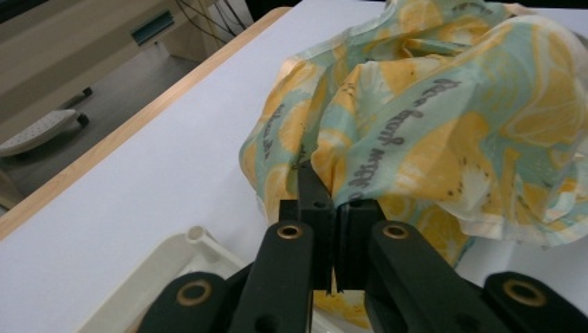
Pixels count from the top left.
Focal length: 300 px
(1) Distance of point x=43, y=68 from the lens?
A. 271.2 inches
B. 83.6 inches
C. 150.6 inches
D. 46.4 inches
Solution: D. 46.4 inches
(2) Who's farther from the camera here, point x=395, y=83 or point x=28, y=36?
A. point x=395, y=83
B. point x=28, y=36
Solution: B. point x=28, y=36
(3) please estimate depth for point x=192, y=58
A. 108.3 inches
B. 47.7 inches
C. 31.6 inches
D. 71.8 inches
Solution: D. 71.8 inches
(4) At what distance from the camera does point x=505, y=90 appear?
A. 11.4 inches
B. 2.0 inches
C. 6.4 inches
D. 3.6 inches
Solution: D. 3.6 inches
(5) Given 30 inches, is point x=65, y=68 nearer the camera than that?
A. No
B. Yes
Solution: A. No
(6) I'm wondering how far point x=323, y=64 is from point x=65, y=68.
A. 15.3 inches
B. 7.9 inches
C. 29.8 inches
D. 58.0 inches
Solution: D. 58.0 inches
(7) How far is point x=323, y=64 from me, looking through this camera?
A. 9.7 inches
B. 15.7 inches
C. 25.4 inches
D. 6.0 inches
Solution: D. 6.0 inches
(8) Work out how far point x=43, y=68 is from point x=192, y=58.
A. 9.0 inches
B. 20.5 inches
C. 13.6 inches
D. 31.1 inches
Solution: D. 31.1 inches
